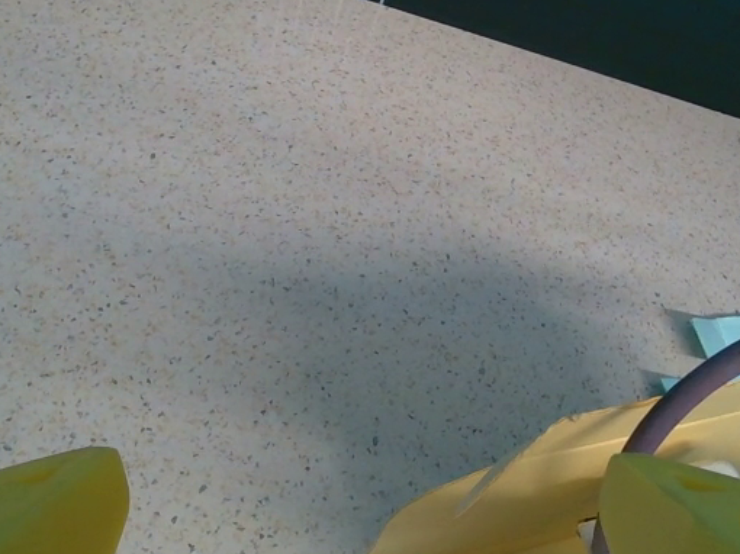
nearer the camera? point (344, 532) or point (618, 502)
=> point (618, 502)
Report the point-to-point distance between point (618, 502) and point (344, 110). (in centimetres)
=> 39.3 cm
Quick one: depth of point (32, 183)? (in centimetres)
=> 33.9 cm
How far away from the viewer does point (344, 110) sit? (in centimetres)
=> 44.1 cm
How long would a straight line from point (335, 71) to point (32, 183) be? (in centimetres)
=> 24.4 cm
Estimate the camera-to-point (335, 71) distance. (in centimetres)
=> 46.2 cm
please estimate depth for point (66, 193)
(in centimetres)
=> 34.1 cm
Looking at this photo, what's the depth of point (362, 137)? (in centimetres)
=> 43.2 cm
